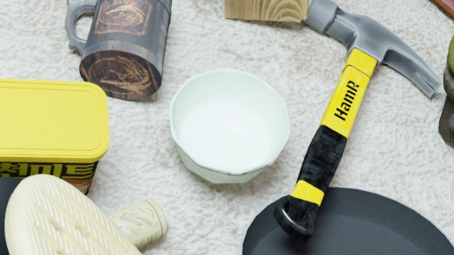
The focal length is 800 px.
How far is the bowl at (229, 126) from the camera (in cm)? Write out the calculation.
Endpoints: (169, 124), (290, 124)
Physical size ≈ 11.7 cm
Size in pixels = 290 - 169 = 121 px
Distance from the camera = focal length · physical size / size in pixels = 800 · 11.7 / 121 = 77.4 cm
